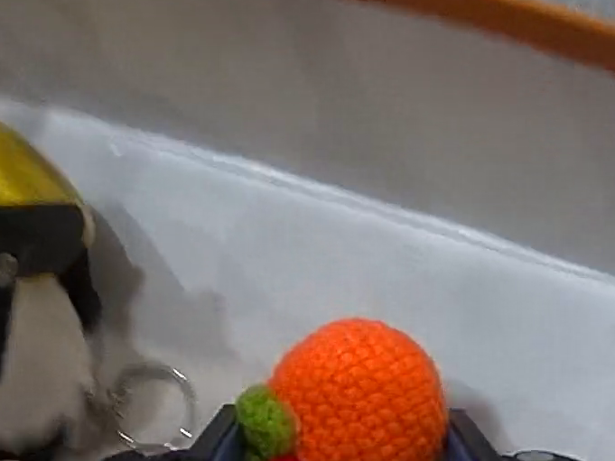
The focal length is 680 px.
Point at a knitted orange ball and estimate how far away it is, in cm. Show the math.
Location: (359, 387)
Opposite edges: (297, 438), (438, 378)
Size in pixels = √((438 − 297)² + (438 − 378)²) = 153 px
Real size ≈ 2.9 cm
Distance = focal length × real size ÷ size in pixels = 680 × 2.9 ÷ 153 = 12.9 cm
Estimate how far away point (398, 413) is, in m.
0.123
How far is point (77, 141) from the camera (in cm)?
23.9
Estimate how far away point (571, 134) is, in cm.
14.5
